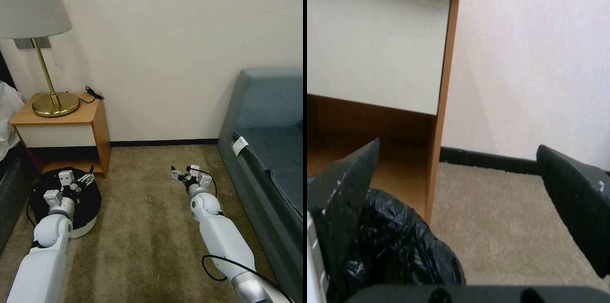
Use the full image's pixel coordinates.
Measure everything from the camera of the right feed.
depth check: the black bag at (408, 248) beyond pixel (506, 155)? no
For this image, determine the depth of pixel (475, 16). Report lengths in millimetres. approx. 609 millimetres
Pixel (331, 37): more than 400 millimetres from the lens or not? no
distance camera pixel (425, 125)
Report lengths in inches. approx. 28 inches
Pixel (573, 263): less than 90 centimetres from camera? yes
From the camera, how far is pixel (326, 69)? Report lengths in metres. approx. 0.31 metres
